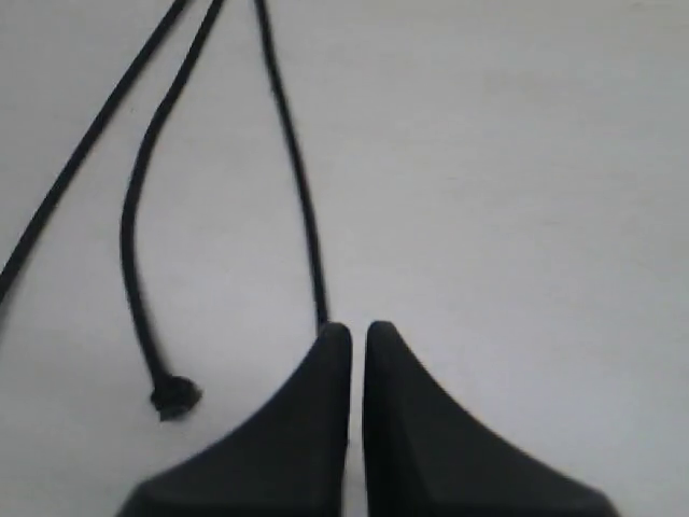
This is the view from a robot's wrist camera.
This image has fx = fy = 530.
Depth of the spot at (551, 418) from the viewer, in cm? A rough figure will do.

27 cm

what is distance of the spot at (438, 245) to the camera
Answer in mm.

306 mm

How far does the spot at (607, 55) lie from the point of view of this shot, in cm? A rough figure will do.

34 cm

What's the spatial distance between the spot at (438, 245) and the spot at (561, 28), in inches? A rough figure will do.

7 in

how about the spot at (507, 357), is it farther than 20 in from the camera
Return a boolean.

false

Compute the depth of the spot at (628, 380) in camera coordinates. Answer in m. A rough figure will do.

0.28 m

